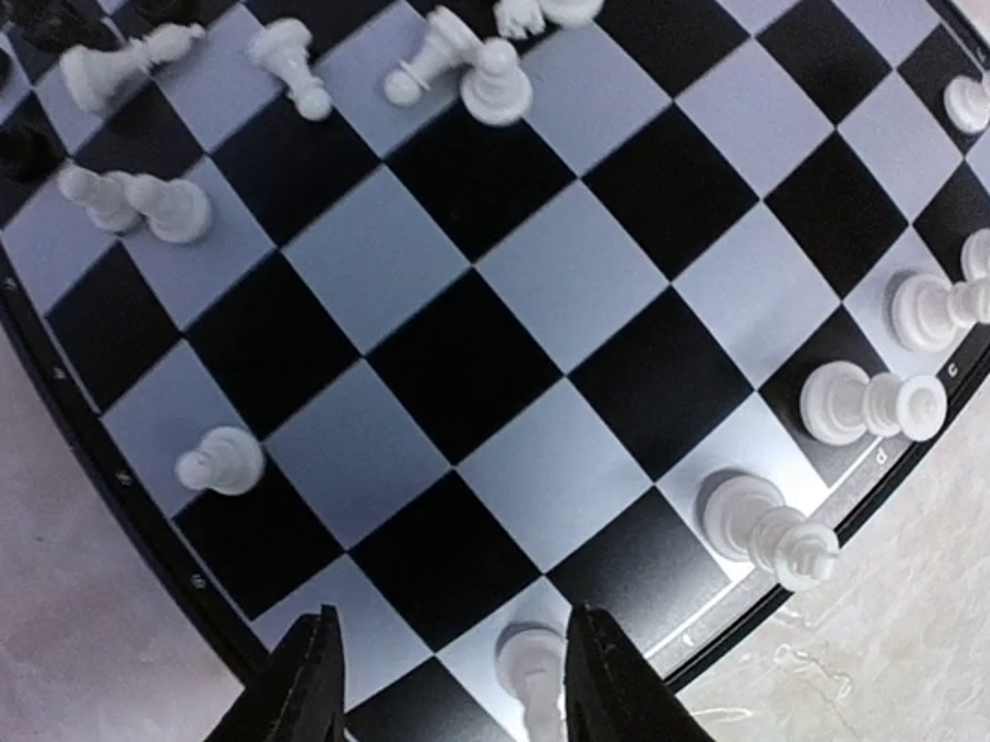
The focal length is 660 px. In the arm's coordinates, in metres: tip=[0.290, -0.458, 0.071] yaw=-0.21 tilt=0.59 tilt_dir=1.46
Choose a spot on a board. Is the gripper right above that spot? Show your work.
Board: pixel (493, 343)
Spot straight below the gripper: (464, 572)
Offset right in the image ≈ 0.008 m
Offset up in the image ≈ 0.051 m
Image right, in the arm's axes = (cos(yaw), sin(yaw)) = (cos(-0.21), sin(-0.21)) = (0.978, -0.208)
Image up, in the arm's axes = (-sin(yaw), cos(yaw)) = (0.208, 0.978)
Move = offset right × image right + offset up × image up = 0.008 × (0.978, -0.208) + 0.051 × (0.208, 0.978) = (0.018, 0.048) m
New position = tip + move = (0.290, -0.458) + (0.018, 0.048) = (0.308, -0.410) m
Length of the move = √(0.018² + 0.048²) = 0.051 m
Lined up (within 0.02 m)? 0.051 ≥ 0.02, so no
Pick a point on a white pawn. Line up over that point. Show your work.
White pawn: pixel (802, 557)
Spot straight below the gripper: (464, 572)
Offset right in the image ≈ 0.059 m
Offset up in the image ≈ 0.008 m
Image right, in the arm's axes = (cos(yaw), sin(yaw)) = (cos(-0.21), sin(-0.21)) = (0.978, -0.208)
Image up, in the arm's axes = (-sin(yaw), cos(yaw)) = (0.208, 0.978)
Move = offset right × image right + offset up × image up = 0.059 × (0.978, -0.208) + 0.008 × (0.208, 0.978) = (0.059, -0.004) m
New position = tip + move = (0.290, -0.458) + (0.059, -0.004) = (0.349, -0.462) m
Length of the move = √(0.059² + (-0.004)²) = 0.059 m
Lined up before moving (within 0.02 m)? 0.059 ≥ 0.02, so no
